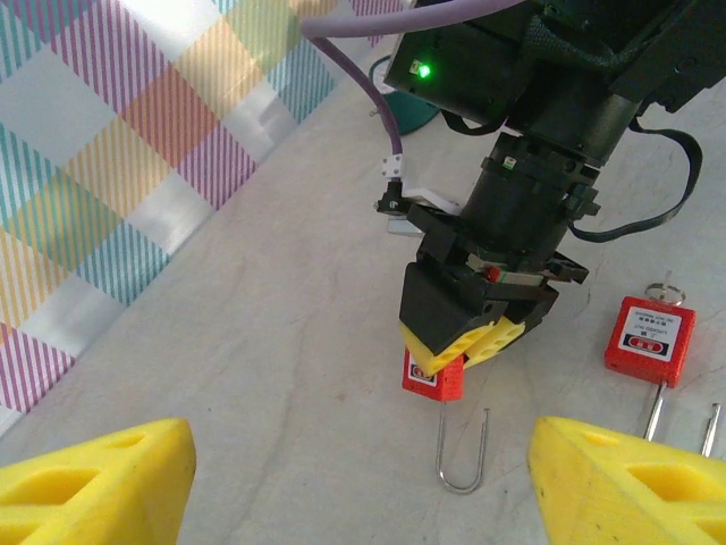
* **the spot at (252, 195) camera distance:** 59.3 cm.
* **Euclidean the spot at (716, 189)–the spot at (252, 195):** 48.6 cm.
* **camera distance difference the spot at (716, 189) vs the spot at (521, 275):** 8.5 cm.
* **the spot at (706, 141) observed depth:** 34.2 cm.
* **the spot at (516, 178) range from camera:** 22.8 cm.
* **depth at the spot at (300, 103):** 64.7 cm.
* **estimated depth of the spot at (161, 517):** 8.0 cm.
